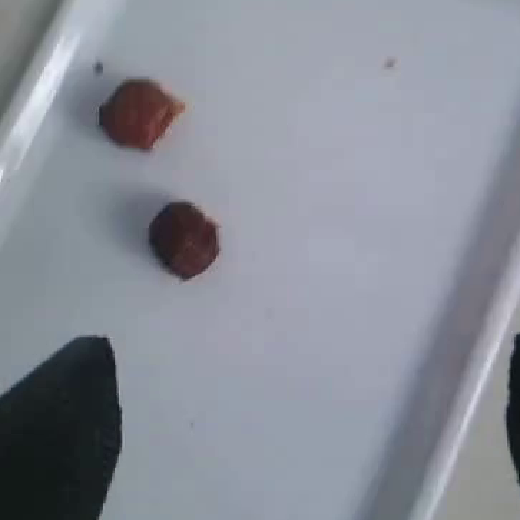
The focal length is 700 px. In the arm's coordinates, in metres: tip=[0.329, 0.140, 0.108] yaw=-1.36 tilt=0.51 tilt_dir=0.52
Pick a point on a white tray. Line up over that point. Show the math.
White tray: at (301, 381)
Where the gripper would land: (364, 333)
Offset right in the picture ≈ -0.021 m
Offset up in the picture ≈ -0.017 m
Picture right, in the arm's axes = (cos(yaw), sin(yaw)) = (cos(-1.36), sin(-1.36)) = (0.209, -0.978)
Picture up, in the arm's axes = (-sin(yaw), cos(yaw)) = (0.978, 0.209)
Move = offset right × picture right + offset up × picture up = -0.021 × (0.209, -0.978) + (-0.017) × (0.978, 0.209) = (-0.021, 0.017) m
Goal = tip + move = (0.329, 0.140) + (-0.021, 0.017) = (0.308, 0.157) m
Distance to move = √((-0.021)² + 0.017²) = 0.027 m
Lined up to begin with (within 0.02 m)? 0.027 ≥ 0.02, so no
